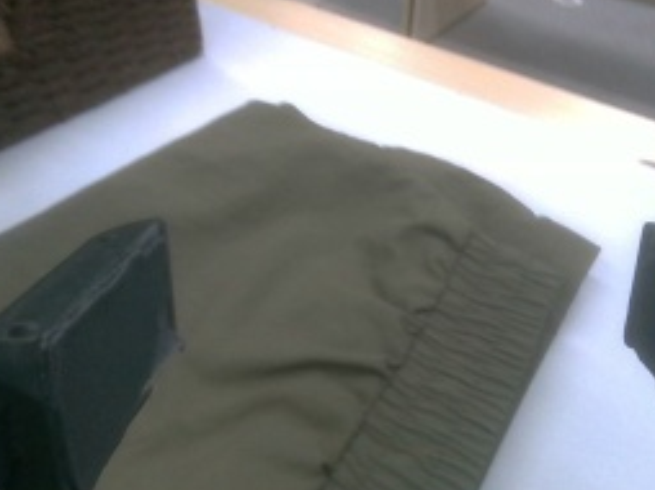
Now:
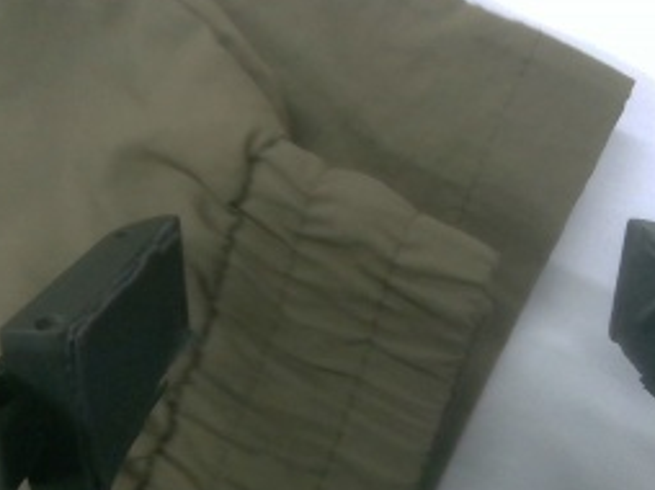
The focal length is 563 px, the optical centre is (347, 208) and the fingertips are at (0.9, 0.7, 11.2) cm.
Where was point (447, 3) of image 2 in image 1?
[529, 212]
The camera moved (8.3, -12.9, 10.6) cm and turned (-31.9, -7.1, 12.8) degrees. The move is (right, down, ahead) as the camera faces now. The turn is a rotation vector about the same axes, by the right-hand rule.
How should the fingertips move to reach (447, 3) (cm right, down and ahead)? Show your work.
In image 1: (529, 212)
Lens distortion: small
Without the rotation = (529, 212) rotated by (31.9, 7.1, -12.8) degrees = (612, -211)
Parallax in y = -211 - 3 = -214 px
Pixels from centre = -211 - 208 = -419 px
Depth = (focal length * move down - pixels from centre * move ahead) / parallax = (563 * (-12.9) - (-419) * 10.6) / (-214) = (-7262.7 - (-4441.4)) / (-214) = -2821.3 / (-214) = 13.2 cm
Right of the camera = (x - centre x) * depth / focal length = (447 - 347) * 13.2 / 563 = 2.3 cm
Down from the camera = (y - centre y) * depth / focal length = (3 - 208) * 13.2 / 563 = -4.8 cm
From the fingertips = (right, down, depth) - fingertips = (2.3, -4.8, 13.2) - (0.9, 0.7, 11.2) = (1.4, -5.5, 2.0) cm
Between the fingers? no
